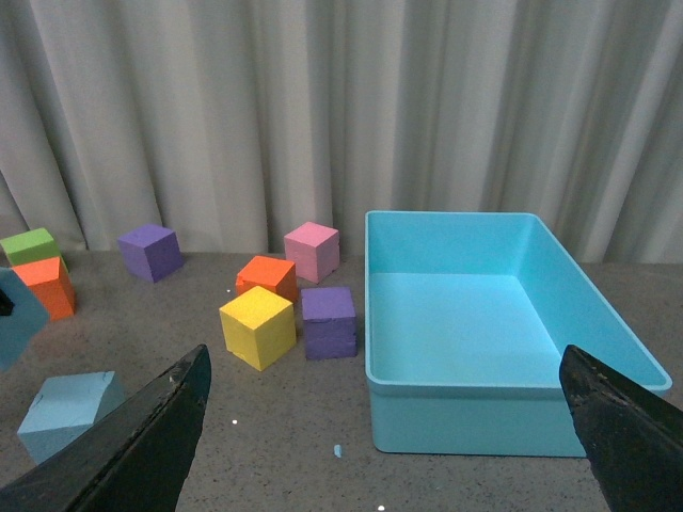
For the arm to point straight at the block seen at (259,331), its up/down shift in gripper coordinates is 8.7 inches down.
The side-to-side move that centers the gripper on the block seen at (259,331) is 3.8 inches to the left.
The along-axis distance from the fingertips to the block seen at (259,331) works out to 10.9 inches.
